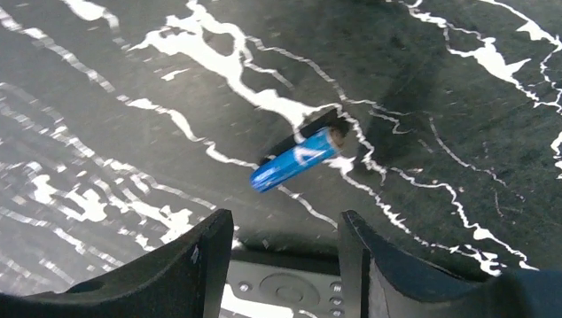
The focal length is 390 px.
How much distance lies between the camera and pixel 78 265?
0.261m

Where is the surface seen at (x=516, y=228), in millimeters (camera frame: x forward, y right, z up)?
(153, 98, -29)

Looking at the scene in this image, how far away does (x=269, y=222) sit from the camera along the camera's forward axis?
188 mm

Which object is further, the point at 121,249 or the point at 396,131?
the point at 121,249

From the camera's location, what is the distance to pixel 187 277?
0.092 meters

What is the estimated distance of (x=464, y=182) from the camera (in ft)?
0.477

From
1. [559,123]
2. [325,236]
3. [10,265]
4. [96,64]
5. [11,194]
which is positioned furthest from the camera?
[10,265]

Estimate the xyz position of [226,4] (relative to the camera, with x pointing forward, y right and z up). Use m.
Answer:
(0.126, -0.017, 0.049)

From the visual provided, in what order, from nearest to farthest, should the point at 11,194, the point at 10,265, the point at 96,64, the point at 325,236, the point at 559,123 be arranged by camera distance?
the point at 559,123
the point at 96,64
the point at 325,236
the point at 11,194
the point at 10,265

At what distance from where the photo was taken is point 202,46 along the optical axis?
0.137 meters

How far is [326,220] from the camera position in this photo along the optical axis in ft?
0.581

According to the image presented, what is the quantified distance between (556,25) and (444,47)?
1.19 inches

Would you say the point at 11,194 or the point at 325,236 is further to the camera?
the point at 11,194

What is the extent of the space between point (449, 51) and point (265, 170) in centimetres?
8.0

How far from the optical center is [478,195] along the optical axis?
0.484 ft

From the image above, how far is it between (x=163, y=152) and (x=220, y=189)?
30mm

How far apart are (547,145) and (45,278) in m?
0.322

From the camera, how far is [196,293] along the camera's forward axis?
3.90 inches

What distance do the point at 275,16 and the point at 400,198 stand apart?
8.8 centimetres

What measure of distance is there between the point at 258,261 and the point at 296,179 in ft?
0.183

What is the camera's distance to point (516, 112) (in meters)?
0.123

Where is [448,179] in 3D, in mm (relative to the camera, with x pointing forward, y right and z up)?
(146, 66, -8)

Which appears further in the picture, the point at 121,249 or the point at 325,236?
the point at 121,249
